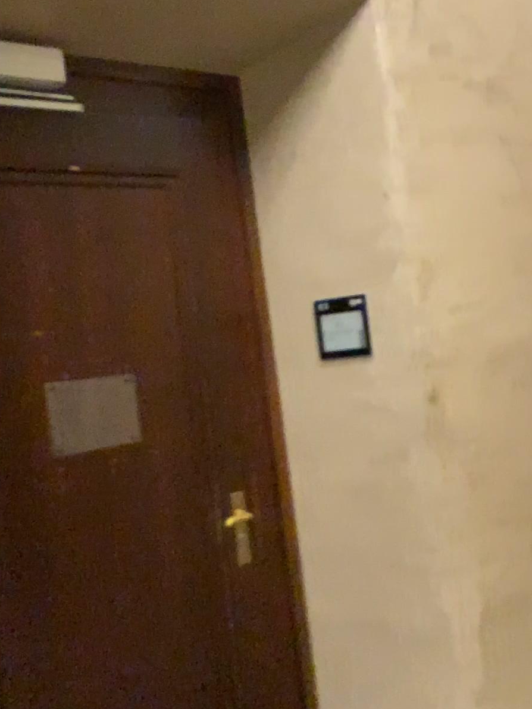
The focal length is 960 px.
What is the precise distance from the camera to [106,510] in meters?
2.94

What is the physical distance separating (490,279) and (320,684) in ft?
5.02

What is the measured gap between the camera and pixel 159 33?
118 inches

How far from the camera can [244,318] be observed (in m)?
3.37

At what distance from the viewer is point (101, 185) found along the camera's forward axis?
3010 millimetres

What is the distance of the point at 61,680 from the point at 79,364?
92cm

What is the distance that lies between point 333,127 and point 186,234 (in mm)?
608

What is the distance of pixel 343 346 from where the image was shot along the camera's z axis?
320cm

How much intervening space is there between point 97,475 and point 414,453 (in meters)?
1.00

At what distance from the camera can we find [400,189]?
3.06m

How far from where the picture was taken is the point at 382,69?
3059mm

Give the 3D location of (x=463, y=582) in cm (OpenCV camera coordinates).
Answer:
(63, 72, 309)

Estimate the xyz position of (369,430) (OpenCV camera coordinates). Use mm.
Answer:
(340, 250, 3171)

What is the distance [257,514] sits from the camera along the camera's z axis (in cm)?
333

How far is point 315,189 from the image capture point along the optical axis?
3.23m

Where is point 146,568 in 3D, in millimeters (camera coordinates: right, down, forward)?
(-375, 670, 3018)

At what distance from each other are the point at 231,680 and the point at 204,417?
0.87 meters
